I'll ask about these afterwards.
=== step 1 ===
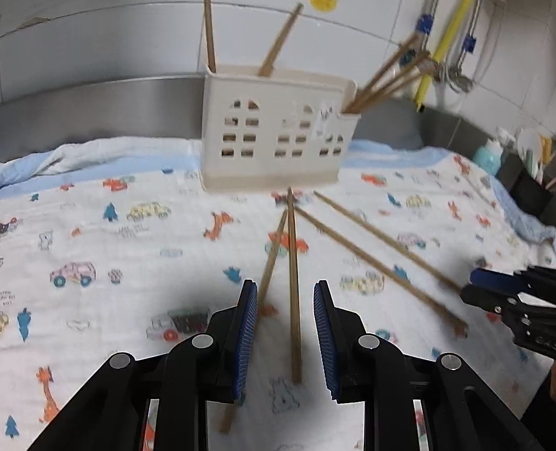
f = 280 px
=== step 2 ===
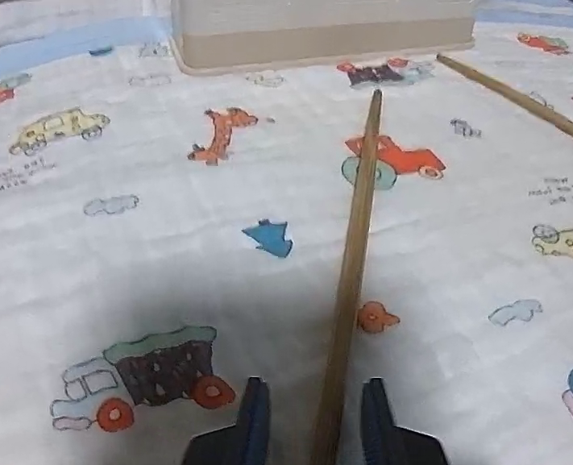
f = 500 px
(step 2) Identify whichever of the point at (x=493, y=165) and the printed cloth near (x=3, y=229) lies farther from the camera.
point at (x=493, y=165)
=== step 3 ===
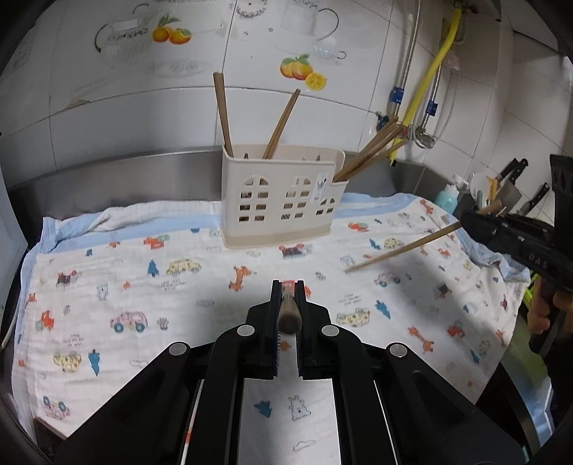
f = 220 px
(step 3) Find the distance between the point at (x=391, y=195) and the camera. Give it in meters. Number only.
0.619
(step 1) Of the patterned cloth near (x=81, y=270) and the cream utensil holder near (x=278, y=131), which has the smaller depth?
patterned cloth
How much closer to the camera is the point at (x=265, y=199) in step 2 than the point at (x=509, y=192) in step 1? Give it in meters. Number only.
0.296
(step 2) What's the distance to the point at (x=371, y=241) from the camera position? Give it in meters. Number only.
0.174
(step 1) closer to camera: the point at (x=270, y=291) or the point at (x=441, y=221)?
point at (x=270, y=291)
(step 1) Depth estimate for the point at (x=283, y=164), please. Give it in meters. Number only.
0.329
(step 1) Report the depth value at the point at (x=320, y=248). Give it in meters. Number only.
0.287
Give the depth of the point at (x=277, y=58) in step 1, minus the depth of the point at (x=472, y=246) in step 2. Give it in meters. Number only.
0.198
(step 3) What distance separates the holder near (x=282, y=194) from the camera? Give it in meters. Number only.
0.295
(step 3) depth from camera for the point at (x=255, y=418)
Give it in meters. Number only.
0.149
